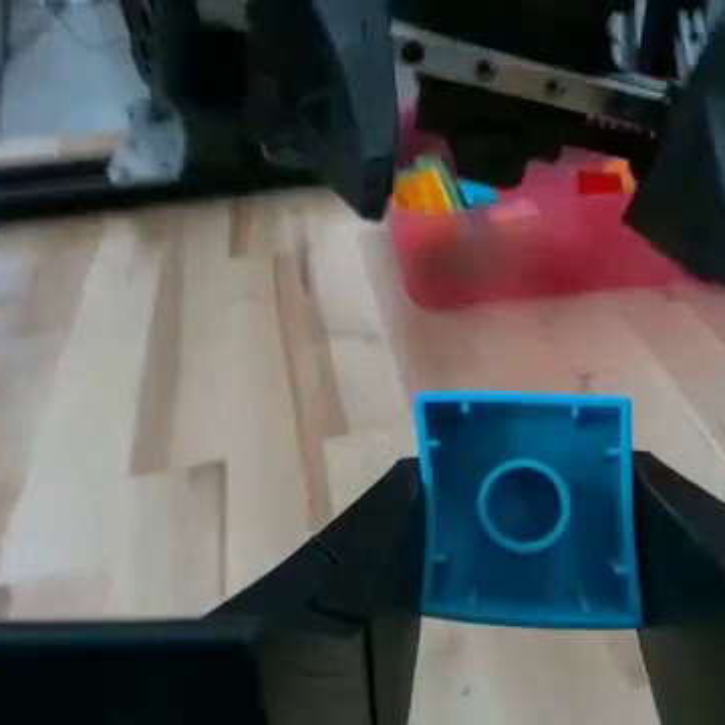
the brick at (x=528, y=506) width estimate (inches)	1.2
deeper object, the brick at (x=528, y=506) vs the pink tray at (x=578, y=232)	pink tray
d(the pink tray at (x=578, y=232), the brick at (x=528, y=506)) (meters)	0.297
